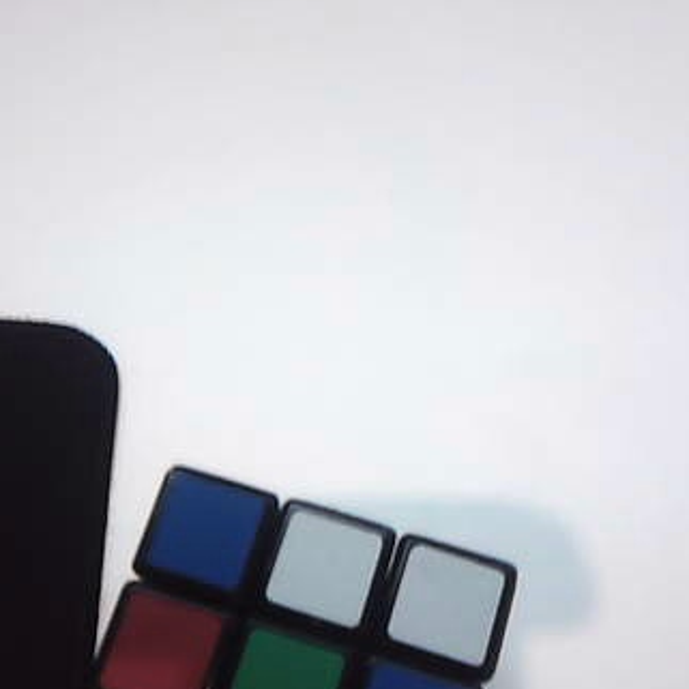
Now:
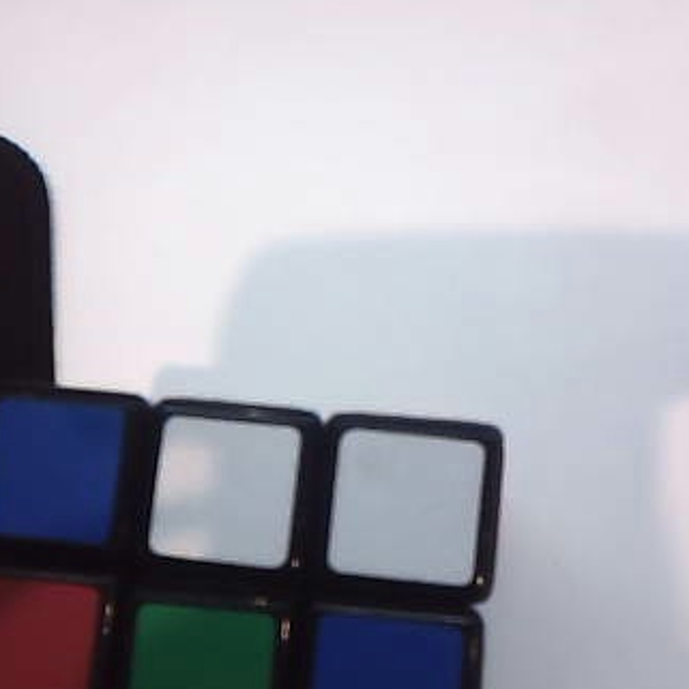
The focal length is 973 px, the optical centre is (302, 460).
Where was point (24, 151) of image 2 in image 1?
[105, 348]
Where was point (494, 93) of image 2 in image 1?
[458, 346]
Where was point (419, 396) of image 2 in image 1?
hidden
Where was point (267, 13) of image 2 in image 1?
[295, 274]
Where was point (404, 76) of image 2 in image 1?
[393, 327]
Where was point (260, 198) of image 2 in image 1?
[280, 402]
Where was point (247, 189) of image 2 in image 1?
[271, 395]
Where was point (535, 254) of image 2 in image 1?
[483, 463]
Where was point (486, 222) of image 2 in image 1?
[448, 436]
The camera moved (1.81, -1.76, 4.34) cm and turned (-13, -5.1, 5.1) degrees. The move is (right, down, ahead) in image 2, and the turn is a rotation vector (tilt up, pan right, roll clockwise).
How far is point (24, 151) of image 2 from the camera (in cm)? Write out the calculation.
In image 1: (105, 348)
Lens distortion: small
Without the rotation = (105, 348) rotated by (13, 5.1, -5.1) degrees = (167, 133)
Shift in x = 167 - 24 = 143 px
Pixels from centre = 167 - 302 = -135 px
Depth = (focal length · move right - pixels from centre · move ahead) / shift = (973 · 1.81 - (-135) · 4.34) / 143 = (1761.13 - (-585.9)) / 143 = 2347.03 / 143 = 16.4 cm
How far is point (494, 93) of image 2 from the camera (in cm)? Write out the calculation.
In image 1: (458, 346)
Lens distortion: small
Without the rotation = (458, 346) rotated by (13, 5.1, -5.1) degrees = (538, 89)
Shift in x = 538 - 494 = 44 px
Pixels from centre = 538 - 302 = 236 px
Depth = (focal length · move right - pixels from centre · move ahead) / shift = (973 · 1.81 - 236 · 4.34) / 44 = (1761.13 - 1024.24) / 44 = 736.89 / 44 = 16.7 cm
